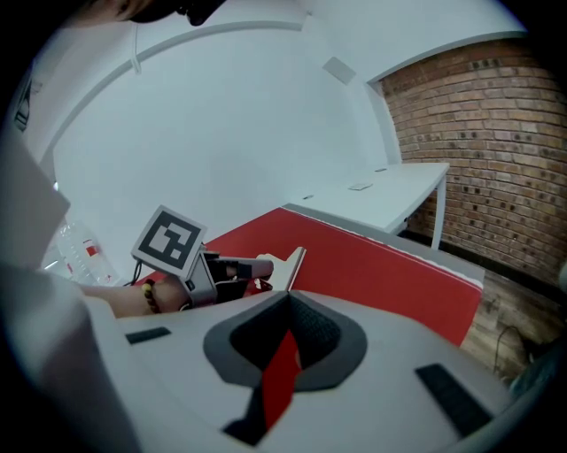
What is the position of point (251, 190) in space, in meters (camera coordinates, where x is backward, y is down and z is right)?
(-0.728, -0.194, -0.195)

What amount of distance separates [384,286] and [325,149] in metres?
0.89

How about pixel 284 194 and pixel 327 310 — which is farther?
pixel 284 194

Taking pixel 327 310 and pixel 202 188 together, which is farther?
pixel 202 188

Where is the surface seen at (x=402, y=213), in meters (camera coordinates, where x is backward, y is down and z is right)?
(-0.278, -0.029, 0.298)

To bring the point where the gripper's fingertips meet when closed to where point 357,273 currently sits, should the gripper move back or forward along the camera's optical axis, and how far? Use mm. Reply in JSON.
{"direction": "forward", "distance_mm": 94}

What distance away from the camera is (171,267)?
0.10 meters

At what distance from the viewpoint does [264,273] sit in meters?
0.20

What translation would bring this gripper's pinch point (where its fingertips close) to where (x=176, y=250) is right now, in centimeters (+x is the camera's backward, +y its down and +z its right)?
(-0.4, -2.7, -10.1)

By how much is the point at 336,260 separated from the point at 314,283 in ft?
0.21

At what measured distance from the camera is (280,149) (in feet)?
2.37

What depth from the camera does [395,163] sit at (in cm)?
86.2

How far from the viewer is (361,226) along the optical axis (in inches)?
12.15

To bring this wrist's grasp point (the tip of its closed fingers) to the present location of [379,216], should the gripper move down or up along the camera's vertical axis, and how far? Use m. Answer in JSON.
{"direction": "up", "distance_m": 0.076}

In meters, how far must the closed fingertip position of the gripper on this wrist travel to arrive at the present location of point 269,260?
0.11

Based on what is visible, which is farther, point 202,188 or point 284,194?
point 284,194

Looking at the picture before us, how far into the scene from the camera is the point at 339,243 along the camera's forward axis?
0.29 m

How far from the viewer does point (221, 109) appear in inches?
22.04

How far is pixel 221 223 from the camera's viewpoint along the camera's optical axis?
714 millimetres

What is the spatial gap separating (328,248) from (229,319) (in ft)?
0.86

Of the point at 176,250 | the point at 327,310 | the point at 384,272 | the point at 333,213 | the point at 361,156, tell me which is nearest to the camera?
the point at 327,310

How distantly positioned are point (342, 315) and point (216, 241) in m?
0.72

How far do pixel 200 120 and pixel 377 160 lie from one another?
1255 millimetres

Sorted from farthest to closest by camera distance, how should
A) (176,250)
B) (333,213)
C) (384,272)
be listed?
(333,213) > (384,272) > (176,250)

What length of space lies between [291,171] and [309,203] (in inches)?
11.00

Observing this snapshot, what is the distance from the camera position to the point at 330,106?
2.447 ft

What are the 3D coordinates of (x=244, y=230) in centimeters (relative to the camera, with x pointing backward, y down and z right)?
(-65.0, 2.8, -20.8)
